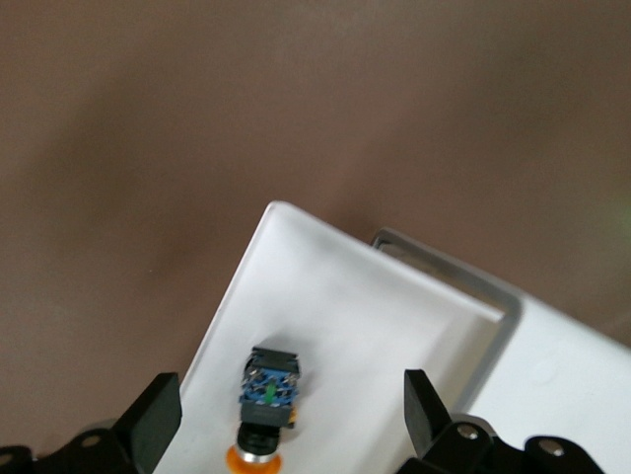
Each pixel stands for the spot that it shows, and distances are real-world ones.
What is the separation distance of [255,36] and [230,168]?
0.487 feet

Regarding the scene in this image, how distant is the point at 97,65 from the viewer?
16.00 inches

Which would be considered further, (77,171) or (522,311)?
(77,171)

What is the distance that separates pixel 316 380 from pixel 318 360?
0.056ft

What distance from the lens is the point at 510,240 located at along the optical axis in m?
0.505

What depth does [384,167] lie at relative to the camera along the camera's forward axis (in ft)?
1.528

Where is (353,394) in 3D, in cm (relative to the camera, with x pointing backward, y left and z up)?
(-27.7, -2.6, -11.4)

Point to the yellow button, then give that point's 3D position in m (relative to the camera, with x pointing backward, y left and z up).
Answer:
[266,407], at (-0.252, 0.034, -0.112)

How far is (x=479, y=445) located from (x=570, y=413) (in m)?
0.176

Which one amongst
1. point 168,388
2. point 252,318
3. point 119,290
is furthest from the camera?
point 119,290

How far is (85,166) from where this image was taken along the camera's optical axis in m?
0.425

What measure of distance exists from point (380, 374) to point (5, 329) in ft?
1.488

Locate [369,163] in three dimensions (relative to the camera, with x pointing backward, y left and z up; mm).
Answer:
(-462, -62, 91)

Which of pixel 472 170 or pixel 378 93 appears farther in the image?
pixel 472 170

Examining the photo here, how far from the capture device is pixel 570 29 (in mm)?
460

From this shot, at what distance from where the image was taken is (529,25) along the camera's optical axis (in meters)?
0.454

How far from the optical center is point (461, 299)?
0.217 m

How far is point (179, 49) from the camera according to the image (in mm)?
413
